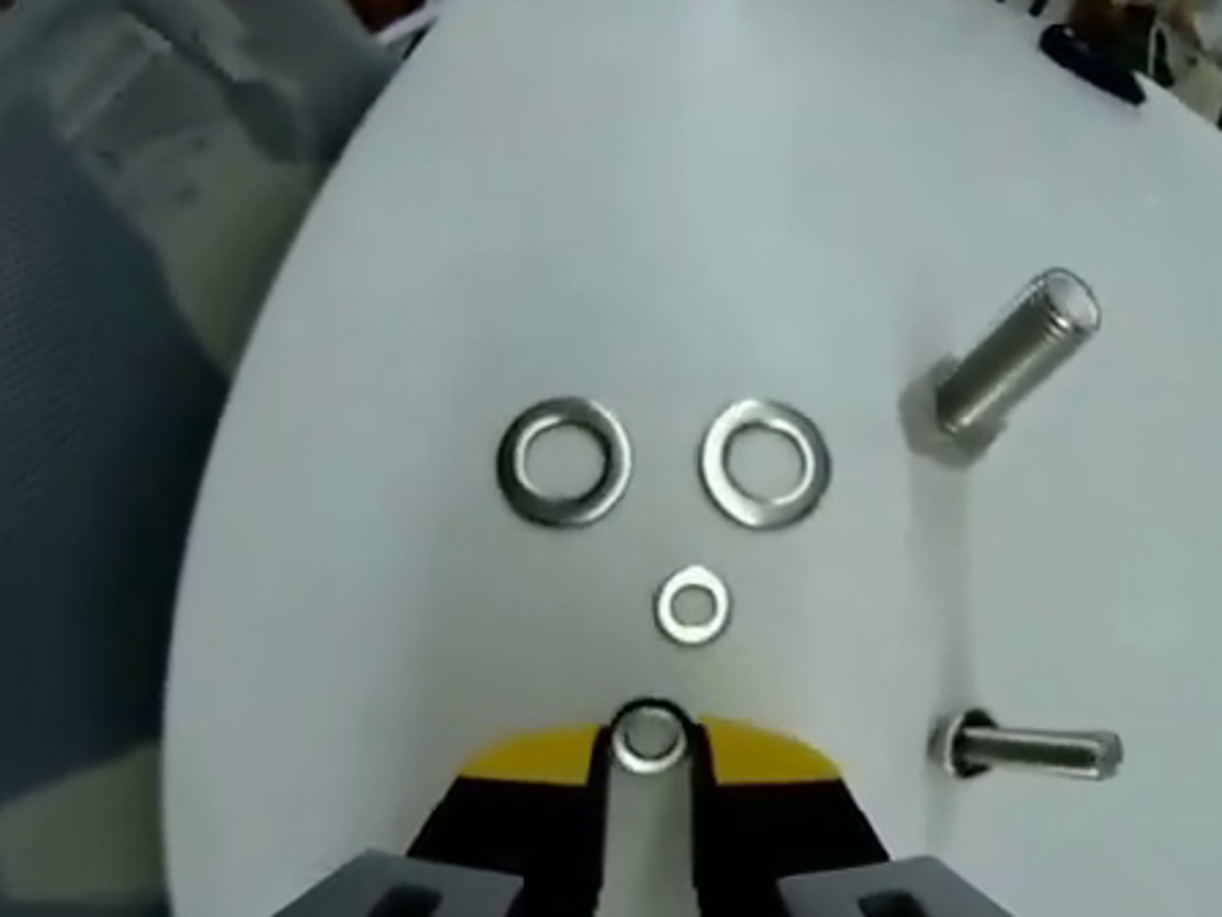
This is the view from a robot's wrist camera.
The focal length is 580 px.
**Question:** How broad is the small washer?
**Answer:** About 1.8 centimeters.

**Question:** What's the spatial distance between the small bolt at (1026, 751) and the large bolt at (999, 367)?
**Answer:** About 8.9 centimeters.

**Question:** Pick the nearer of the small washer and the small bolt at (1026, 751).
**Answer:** The small bolt.

